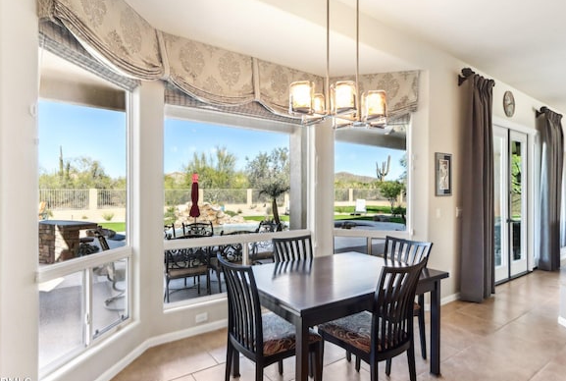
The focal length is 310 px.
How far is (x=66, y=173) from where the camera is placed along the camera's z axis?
7.01 ft

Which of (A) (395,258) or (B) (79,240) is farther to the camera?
(A) (395,258)

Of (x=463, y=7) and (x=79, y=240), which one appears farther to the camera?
(x=463, y=7)

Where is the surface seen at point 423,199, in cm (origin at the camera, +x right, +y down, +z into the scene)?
(170, 11, 376)

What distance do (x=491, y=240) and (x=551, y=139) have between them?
302cm

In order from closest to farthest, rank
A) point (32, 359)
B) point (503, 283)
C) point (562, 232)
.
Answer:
1. point (32, 359)
2. point (503, 283)
3. point (562, 232)

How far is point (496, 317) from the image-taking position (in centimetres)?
349

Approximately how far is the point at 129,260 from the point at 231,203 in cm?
117

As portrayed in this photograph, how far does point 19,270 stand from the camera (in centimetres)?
160

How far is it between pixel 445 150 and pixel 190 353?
3.71m

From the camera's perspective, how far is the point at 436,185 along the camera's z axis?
3836mm

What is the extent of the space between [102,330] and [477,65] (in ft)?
17.4

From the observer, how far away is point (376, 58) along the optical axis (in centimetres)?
333

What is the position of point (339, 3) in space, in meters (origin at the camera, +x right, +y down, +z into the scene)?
(0.53, -1.74, 2.86)

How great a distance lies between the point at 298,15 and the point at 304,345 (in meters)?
2.48

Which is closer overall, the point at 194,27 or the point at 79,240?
the point at 79,240

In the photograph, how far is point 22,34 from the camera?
62.9 inches

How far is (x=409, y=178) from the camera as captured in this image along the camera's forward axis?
12.7ft

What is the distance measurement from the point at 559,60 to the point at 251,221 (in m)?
4.51

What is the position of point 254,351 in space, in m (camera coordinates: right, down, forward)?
(-0.18, 0.98, 1.87)

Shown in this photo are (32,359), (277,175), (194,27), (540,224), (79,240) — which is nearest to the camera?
(32,359)

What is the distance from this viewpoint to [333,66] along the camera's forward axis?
3.53 meters

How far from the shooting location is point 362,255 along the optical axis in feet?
9.75
